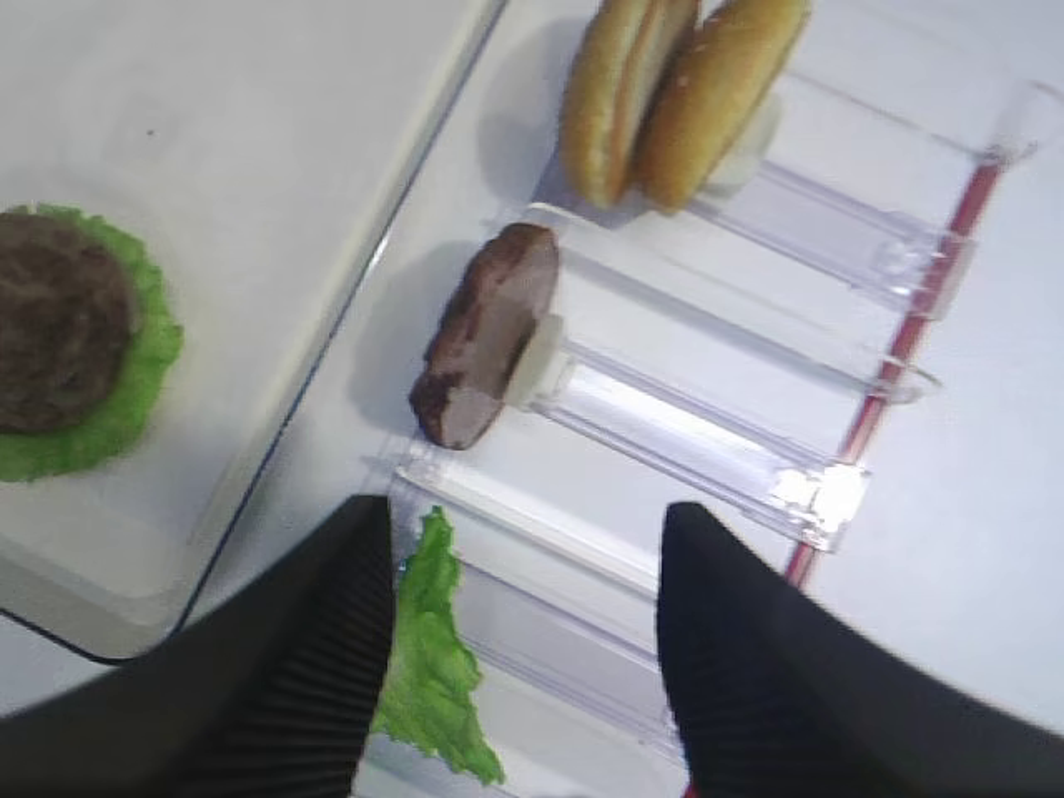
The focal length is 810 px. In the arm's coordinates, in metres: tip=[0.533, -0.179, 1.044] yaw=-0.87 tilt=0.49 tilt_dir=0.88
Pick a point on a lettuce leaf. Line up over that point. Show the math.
Lettuce leaf: pixel (426, 710)
Where the gripper would land: (580, 485)
Error right in the image ≈ -0.052 m
Error up in the image ≈ -0.075 m
Image right, in the arm's axes = (cos(yaw), sin(yaw)) = (cos(-0.87), sin(-0.87)) = (0.645, -0.764)
Image up, in the arm's axes = (-sin(yaw), cos(yaw)) = (0.764, 0.645)
Move = error right × image right + error up × image up = -0.052 × (0.645, -0.764) + (-0.075) × (0.764, 0.645) = (-0.091, -0.009) m
New position = tip + move = (0.533, -0.179) + (-0.091, -0.009) = (0.442, -0.188) m
Distance to move = √((-0.091)² + (-0.009)²) = 0.091 m
Already lined up (within 0.02 m)? 0.091 ≥ 0.02, so no
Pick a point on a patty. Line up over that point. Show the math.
Patty: pixel (68, 308)
Where the gripper would land: (580, 485)
Error right in the image ≈ -0.202 m
Error up in the image ≈ 0.069 m
Image right, in the arm's axes = (cos(yaw), sin(yaw)) = (cos(-0.87), sin(-0.87)) = (0.645, -0.764)
Image up, in the arm's axes = (-sin(yaw), cos(yaw)) = (0.764, 0.645)
Move = error right × image right + error up × image up = -0.202 × (0.645, -0.764) + 0.069 × (0.764, 0.645) = (-0.078, 0.199) m
New position = tip + move = (0.533, -0.179) + (-0.078, 0.199) = (0.455, 0.020) m
Distance to move = √((-0.078)² + 0.199²) = 0.214 m
Already lined up (within 0.02 m)? 0.214 ≥ 0.02, so no
